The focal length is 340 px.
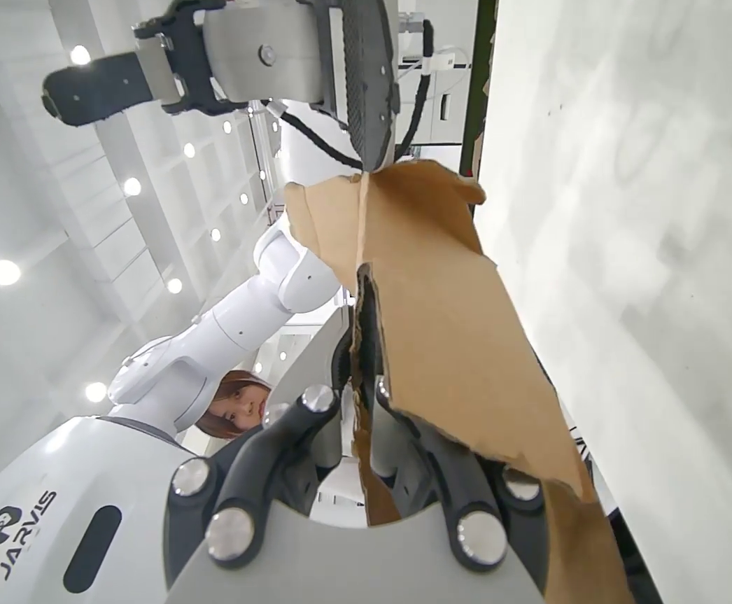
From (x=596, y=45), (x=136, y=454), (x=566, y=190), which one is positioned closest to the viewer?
(x=596, y=45)

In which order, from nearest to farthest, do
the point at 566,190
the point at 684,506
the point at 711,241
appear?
the point at 711,241
the point at 684,506
the point at 566,190

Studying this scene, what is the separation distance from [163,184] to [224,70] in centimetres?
557.0

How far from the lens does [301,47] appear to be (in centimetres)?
13.9

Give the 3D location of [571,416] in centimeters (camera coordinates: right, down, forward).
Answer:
(21.4, 11.9, 33.6)

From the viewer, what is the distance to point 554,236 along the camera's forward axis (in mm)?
339

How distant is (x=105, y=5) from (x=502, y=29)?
17.699ft

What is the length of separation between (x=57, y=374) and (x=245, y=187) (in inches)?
173.85

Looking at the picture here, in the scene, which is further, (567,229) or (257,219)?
(257,219)

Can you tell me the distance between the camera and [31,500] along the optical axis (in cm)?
26.9

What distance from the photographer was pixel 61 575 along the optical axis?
0.799ft

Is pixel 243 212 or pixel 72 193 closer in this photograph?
pixel 72 193

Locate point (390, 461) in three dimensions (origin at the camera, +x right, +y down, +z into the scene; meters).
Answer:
(0.006, 0.041, 0.085)

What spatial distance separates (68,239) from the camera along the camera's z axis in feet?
12.091

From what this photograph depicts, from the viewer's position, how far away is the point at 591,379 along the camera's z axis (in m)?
0.290

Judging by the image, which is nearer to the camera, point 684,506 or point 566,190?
point 684,506

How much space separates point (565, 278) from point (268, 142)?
7.480m

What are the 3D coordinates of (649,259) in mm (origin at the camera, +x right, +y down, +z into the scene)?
(194, -29, 214)

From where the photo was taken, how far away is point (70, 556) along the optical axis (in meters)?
0.255

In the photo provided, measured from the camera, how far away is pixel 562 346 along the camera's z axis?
33.7 centimetres

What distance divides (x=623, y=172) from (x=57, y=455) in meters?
0.570

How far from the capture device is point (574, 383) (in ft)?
1.041

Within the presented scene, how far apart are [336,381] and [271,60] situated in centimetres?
14.8
